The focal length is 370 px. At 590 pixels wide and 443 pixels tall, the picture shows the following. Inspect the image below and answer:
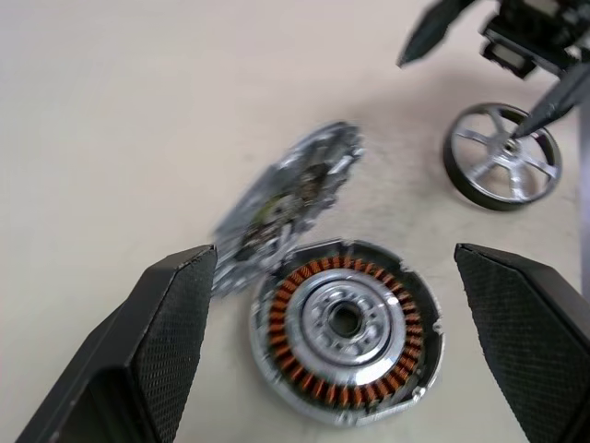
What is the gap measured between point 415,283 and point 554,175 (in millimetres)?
144

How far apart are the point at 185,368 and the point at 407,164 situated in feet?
0.75

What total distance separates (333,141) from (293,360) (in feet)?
0.34

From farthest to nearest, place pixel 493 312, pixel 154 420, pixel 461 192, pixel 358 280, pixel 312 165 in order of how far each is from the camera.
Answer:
pixel 461 192 > pixel 358 280 > pixel 312 165 > pixel 493 312 > pixel 154 420

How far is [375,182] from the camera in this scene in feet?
0.84

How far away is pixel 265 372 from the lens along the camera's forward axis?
0.546ft

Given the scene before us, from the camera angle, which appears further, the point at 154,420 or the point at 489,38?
the point at 489,38

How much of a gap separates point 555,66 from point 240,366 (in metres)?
0.23

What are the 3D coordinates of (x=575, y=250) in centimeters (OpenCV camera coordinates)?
(17.7, 1.8, 22.8)

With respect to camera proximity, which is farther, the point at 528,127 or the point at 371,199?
the point at 371,199

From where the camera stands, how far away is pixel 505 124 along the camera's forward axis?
10.86 inches

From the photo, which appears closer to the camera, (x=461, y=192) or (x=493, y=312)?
(x=493, y=312)

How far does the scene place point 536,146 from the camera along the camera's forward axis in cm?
27.4

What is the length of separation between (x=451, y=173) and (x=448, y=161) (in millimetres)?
10

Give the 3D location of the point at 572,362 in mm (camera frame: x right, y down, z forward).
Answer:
(46, 23, 60)

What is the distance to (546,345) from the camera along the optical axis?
0.07 meters

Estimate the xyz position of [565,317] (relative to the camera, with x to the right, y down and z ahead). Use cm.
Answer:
(4.7, 1.6, 6.2)

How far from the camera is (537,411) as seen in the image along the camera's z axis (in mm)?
68

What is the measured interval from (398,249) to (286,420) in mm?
116

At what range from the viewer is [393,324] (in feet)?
0.61

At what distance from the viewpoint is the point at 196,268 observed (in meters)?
0.09

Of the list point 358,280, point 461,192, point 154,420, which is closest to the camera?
point 154,420

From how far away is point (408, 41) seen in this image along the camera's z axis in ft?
0.79
